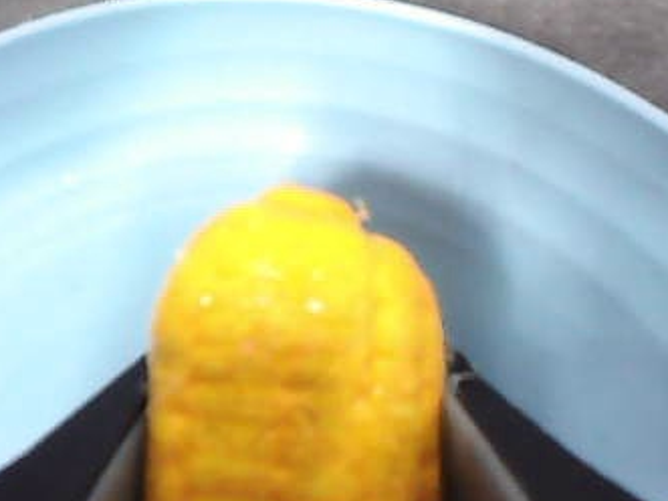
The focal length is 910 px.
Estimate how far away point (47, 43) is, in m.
0.14
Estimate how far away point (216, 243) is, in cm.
11.2
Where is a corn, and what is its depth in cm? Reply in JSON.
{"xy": [295, 350], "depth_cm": 10.2}
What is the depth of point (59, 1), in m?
0.17
